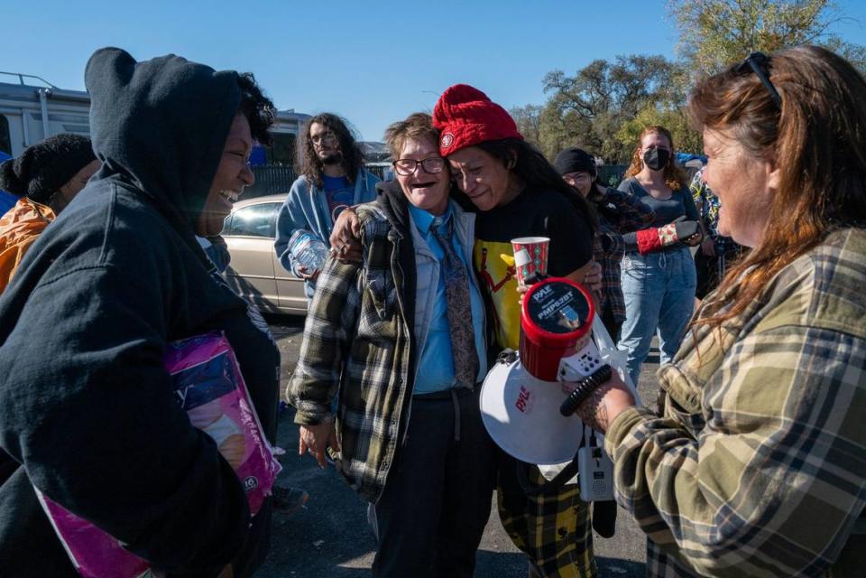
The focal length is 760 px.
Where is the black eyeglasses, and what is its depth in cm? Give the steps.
Location: (760, 72)
Opposite edges: (748, 56), (781, 107)
Size in the image = √((781 − 748)² + (107 − 56)²) = 61 px
Physical size ≈ 8.9 cm
Distance from the camera = focal length × physical size / size in the image = 760 × 8.9 / 61 = 110.9 cm
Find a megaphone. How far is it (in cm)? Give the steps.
Location: (541, 373)
Opposite edges: (520, 460), (566, 279)
Size in the image = √((566 − 520)² + (460 − 279)²) = 187 px
Physical size ≈ 35.2 cm
Distance from the camera = focal length × physical size / size in the image = 760 × 35.2 / 187 = 143.1 cm
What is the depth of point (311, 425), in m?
1.732
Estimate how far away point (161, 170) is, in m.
1.142
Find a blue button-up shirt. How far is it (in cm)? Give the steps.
Location: (439, 328)
Opposite edges: (446, 387), (448, 203)
Size in the image = √((448 − 446)² + (387 − 203)²) = 184 px
Physical size ≈ 41.1 cm
Distance from the camera = focal length × physical size / size in the image = 760 × 41.1 / 184 = 169.8 cm
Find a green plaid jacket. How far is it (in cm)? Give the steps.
Location: (360, 352)
Opposite edges: (352, 485), (371, 203)
Size in the image = √((371 − 352)² + (485 − 203)²) = 283 px
Physical size ≈ 62.3 cm
Distance from the camera = focal length × physical size / size in the image = 760 × 62.3 / 283 = 167.3 cm
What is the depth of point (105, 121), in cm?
113.3
